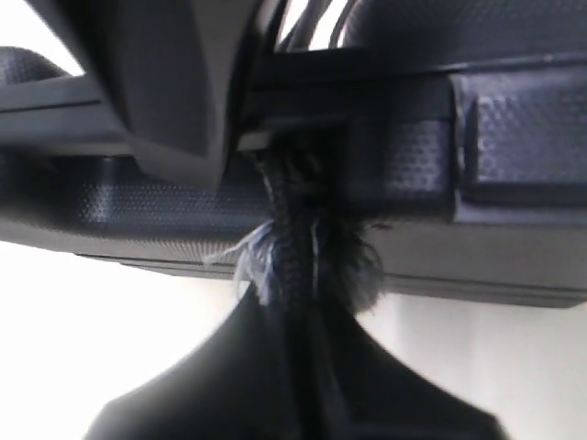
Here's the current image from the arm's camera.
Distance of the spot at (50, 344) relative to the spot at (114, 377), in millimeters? 78 mm
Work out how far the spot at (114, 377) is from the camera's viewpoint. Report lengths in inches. 14.4 in
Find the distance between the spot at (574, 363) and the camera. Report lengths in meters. 0.251 m
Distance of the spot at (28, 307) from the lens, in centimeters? 42.0 cm
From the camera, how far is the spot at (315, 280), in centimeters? 10.9 cm
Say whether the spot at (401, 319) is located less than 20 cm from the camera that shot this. No
